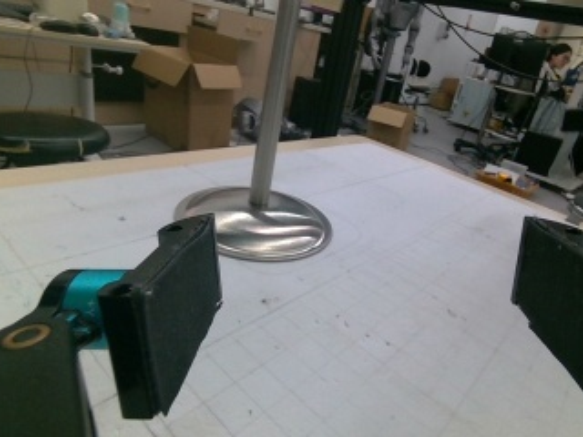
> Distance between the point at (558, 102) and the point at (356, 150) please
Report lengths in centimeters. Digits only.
350.2
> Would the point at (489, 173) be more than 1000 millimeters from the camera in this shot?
yes
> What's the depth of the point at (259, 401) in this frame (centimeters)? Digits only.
20.9
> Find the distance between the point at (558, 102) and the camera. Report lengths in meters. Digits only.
3.242
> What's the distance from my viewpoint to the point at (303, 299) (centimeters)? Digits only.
29.0
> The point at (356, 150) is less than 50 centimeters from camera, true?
no
